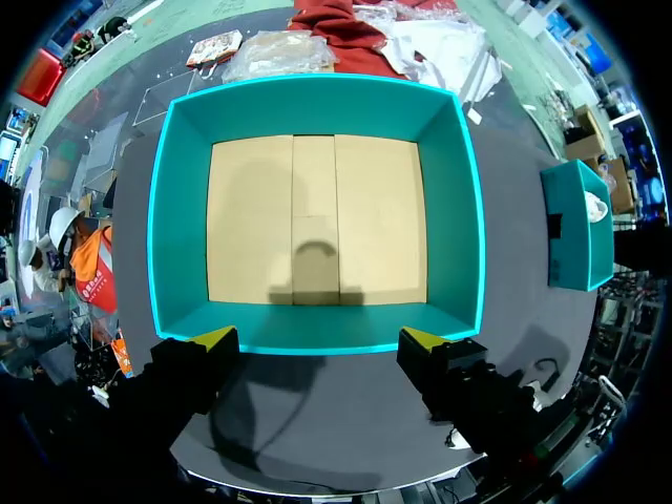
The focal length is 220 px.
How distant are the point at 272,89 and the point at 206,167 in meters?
0.178

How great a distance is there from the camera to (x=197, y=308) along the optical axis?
0.287 meters

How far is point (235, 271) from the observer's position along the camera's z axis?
1.065 feet

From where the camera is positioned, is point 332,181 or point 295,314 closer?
point 295,314

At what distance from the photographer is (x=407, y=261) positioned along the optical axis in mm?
331

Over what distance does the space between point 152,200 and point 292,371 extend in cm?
32.9

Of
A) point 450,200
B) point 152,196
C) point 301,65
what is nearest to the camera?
point 152,196

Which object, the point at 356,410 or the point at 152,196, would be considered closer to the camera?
the point at 152,196

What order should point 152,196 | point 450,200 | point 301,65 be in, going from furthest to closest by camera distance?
point 301,65 → point 450,200 → point 152,196

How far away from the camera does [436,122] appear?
0.830ft

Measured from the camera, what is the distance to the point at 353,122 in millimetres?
287

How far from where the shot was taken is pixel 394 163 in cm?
33.0

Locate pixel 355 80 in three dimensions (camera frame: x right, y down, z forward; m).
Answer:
(0.032, -0.192, 0.197)

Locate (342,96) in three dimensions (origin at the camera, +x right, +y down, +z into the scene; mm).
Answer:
(20, -190, 227)

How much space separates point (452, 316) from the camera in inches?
9.84

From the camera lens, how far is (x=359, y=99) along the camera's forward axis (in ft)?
0.761

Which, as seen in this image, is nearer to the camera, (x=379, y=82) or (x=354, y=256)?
(x=379, y=82)

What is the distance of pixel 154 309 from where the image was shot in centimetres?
19.3

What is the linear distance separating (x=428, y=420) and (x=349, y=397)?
0.212m

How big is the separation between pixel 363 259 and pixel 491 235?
266 mm

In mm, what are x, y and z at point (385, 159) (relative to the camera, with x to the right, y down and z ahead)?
(95, -146, 330)

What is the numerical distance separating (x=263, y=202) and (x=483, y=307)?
0.440 metres

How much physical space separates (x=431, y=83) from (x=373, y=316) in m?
0.470
